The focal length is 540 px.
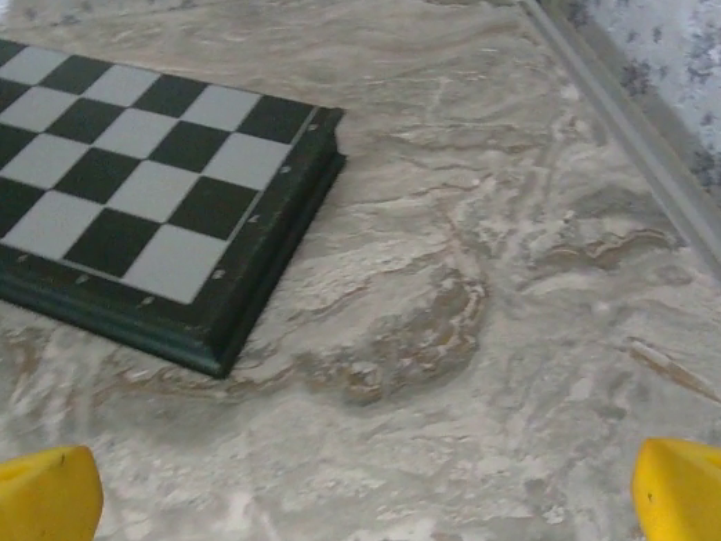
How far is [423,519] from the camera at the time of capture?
0.794 ft

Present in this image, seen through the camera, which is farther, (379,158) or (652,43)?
(652,43)

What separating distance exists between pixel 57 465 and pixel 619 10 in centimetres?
55.5

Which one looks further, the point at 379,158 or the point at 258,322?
the point at 379,158

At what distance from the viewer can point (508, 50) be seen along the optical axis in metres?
0.452

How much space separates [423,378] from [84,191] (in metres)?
0.220

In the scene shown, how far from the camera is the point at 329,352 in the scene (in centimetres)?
29.2

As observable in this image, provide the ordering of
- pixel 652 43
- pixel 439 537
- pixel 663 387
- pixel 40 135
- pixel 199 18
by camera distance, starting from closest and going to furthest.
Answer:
pixel 439 537 → pixel 663 387 → pixel 40 135 → pixel 652 43 → pixel 199 18

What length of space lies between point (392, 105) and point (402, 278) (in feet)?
0.530

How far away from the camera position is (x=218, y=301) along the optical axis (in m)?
0.264

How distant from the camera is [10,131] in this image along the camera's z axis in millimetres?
345

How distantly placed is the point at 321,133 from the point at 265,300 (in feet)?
0.358

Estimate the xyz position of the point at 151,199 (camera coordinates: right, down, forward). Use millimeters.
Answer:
(-119, -41, 306)

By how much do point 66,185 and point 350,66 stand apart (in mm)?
240

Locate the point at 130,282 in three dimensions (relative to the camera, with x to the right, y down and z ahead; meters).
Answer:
(-0.117, 0.006, 0.273)

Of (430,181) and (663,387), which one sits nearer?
(663,387)

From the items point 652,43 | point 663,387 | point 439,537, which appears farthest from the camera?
point 652,43

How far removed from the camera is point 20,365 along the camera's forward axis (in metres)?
0.293

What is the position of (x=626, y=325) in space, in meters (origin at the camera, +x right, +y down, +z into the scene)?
(0.146, 0.030, 0.296)

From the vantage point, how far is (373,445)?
0.262 metres

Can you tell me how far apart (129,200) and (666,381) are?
1.006ft

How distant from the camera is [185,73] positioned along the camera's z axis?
1.461 feet

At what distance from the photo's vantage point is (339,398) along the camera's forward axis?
277 millimetres
